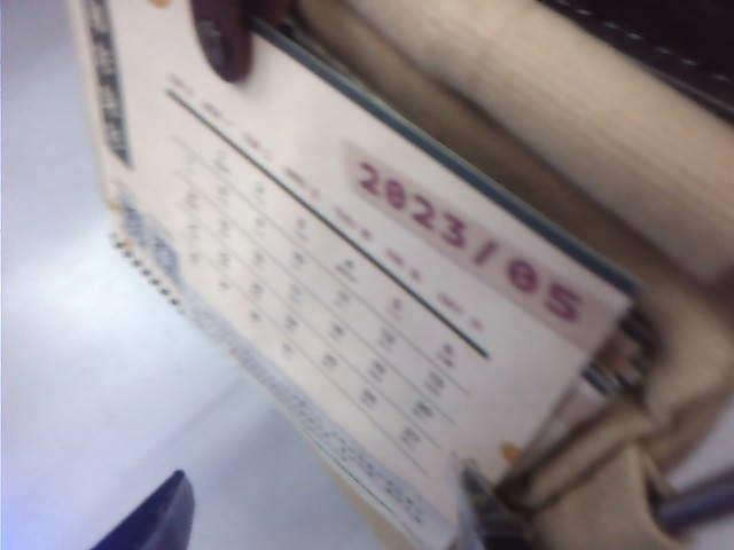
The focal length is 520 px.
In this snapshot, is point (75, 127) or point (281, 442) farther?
point (75, 127)

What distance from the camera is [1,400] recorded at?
0.202 metres

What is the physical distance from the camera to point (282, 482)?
0.180 m

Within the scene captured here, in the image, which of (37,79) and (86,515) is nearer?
(86,515)

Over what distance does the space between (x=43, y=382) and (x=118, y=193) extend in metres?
0.086

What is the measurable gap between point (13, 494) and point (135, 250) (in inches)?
3.87

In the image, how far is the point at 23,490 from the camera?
18.8 centimetres

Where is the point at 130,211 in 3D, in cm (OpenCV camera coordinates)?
(-8.3, -2.1, 17.8)

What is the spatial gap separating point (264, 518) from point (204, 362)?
6.1cm

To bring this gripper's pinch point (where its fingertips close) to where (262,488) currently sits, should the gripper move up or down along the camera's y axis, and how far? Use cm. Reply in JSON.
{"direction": "down", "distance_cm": 3.7}

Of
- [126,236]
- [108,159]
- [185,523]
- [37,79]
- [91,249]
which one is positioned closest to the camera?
[185,523]

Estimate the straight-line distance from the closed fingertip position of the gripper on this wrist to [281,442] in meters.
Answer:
0.096

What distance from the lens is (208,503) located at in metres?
0.180

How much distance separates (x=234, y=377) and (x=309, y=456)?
41 millimetres

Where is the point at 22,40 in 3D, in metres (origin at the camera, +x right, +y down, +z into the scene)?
(-0.194, -0.128, 0.286)

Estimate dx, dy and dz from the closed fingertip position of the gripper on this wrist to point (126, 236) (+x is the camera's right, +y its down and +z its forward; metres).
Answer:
(-0.082, -0.051, 0.097)

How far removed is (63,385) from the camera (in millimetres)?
202

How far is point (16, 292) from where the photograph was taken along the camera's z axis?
8.71 inches

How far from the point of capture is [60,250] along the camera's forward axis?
0.228 metres

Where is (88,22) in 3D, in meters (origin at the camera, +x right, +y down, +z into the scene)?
(-0.074, -0.065, 0.135)

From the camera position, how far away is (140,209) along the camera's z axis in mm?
170

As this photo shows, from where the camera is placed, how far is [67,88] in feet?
0.876

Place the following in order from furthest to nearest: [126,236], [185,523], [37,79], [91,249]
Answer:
1. [37,79]
2. [91,249]
3. [126,236]
4. [185,523]

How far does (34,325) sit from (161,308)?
53mm

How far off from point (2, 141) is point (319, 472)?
8.87 inches

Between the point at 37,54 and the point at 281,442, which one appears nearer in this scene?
the point at 281,442
